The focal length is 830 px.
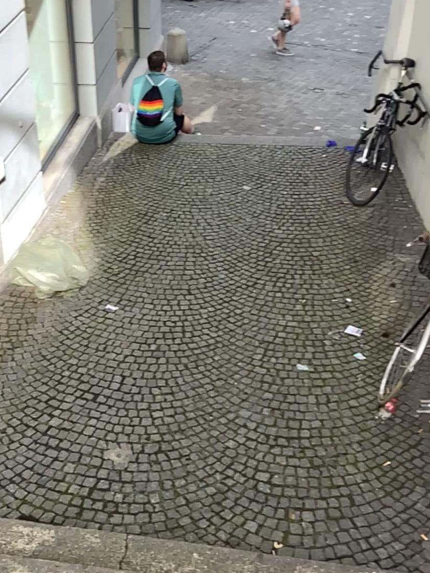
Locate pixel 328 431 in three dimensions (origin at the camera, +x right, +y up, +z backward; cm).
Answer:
(60, -77, -451)

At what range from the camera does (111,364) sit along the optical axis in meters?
4.93

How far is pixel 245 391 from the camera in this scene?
4776mm

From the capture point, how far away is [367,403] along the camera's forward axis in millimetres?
4727

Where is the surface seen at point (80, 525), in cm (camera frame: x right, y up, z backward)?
(-61, -108, -378)

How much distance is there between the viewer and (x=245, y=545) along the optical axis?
3694 mm

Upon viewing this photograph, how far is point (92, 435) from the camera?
4.40 meters

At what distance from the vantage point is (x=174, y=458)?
4293mm

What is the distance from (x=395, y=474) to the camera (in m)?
4.25

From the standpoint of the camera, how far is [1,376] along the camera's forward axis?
4.77 metres

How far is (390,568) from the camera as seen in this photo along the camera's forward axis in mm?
3630
